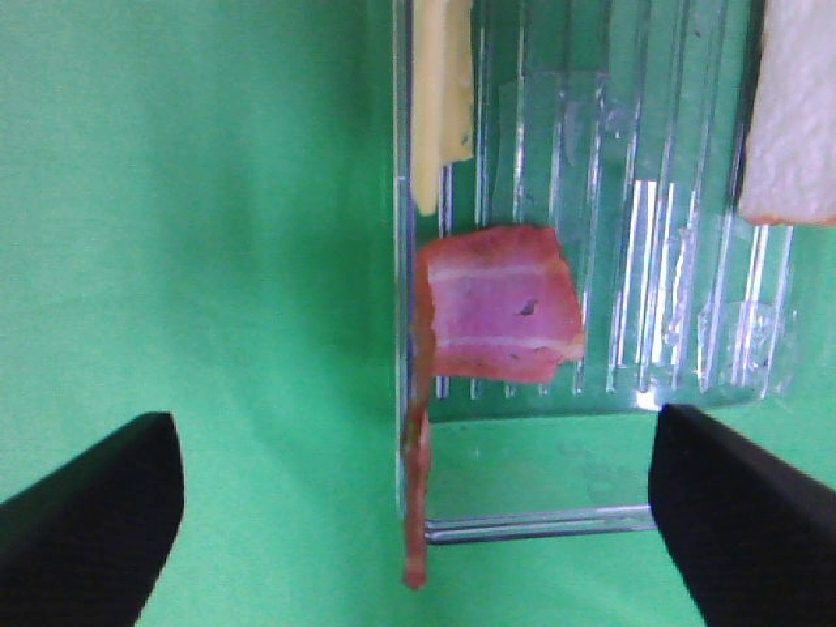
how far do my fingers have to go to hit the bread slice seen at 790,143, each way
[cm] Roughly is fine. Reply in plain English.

Head 10 centimeters right, 5 centimeters up and 7 centimeters forward.

